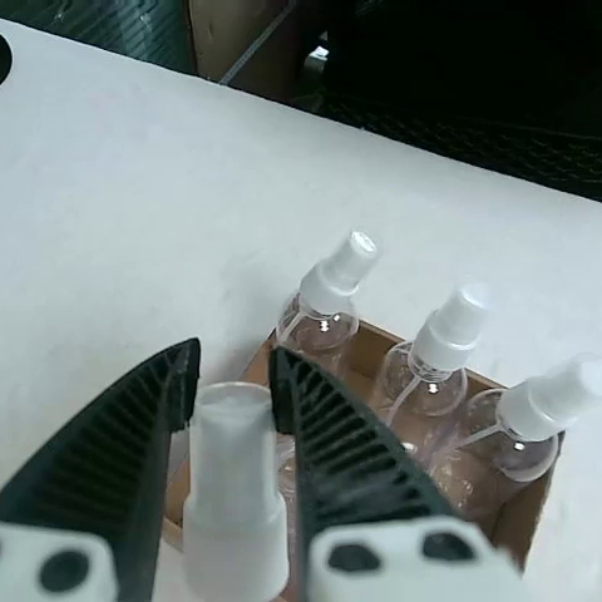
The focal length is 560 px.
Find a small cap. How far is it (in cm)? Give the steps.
Location: (449, 335)
Opposite edges: (435, 312), (479, 338)
Span in pixels = √((479 − 435)² + (338 − 312)²) = 51 px
Actual span ≈ 2.1 cm
Depth = focal length × actual span / span in pixels = 560 × 2.1 / 51 = 23.1 cm
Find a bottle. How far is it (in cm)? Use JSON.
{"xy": [474, 450], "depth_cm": 27.2}
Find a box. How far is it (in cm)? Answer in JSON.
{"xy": [511, 529], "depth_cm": 29.9}
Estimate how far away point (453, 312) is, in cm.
23.5
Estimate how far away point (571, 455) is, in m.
0.359
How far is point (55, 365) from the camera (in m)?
0.410
